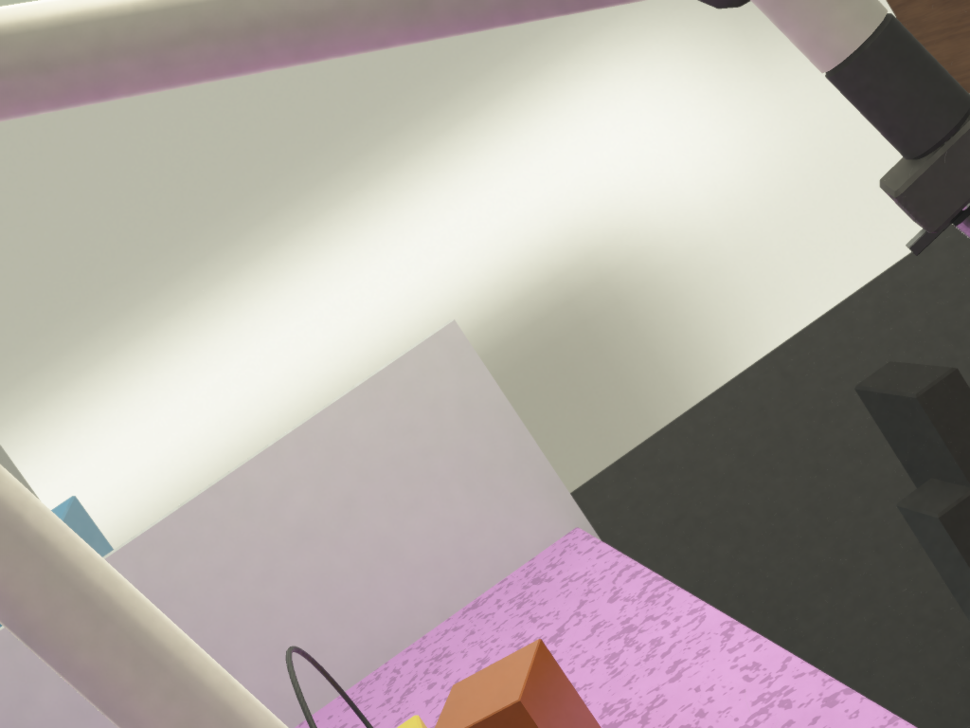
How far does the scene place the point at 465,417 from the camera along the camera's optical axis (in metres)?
1.454

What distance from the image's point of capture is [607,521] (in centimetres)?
483.5

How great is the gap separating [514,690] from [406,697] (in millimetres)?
416

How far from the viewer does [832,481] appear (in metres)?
3.996

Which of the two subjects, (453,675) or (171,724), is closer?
(171,724)

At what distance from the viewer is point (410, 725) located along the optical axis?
3.723 feet

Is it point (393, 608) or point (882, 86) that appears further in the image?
point (393, 608)

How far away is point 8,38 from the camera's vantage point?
0.610 m

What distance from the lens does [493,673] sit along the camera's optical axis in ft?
3.191

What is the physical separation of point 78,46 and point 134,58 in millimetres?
22

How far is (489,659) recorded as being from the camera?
4.218 feet

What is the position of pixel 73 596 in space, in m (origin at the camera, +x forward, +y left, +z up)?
(0.594, 0.147, -0.083)

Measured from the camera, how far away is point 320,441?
1.431m

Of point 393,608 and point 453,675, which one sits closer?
point 453,675

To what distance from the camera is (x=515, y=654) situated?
98.0cm

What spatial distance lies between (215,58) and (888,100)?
1.035ft

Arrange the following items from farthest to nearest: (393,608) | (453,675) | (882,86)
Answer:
(393,608) → (453,675) → (882,86)

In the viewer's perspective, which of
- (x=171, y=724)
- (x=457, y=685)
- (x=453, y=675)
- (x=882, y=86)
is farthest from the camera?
(x=453, y=675)

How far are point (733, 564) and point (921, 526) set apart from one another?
4.884 ft

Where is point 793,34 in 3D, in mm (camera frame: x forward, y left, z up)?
(772, -143, 153)

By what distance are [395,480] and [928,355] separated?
10.634 feet

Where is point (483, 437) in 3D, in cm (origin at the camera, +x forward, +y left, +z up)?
(145.7, 0.1, -6.4)

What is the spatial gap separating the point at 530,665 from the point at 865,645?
89.17 inches
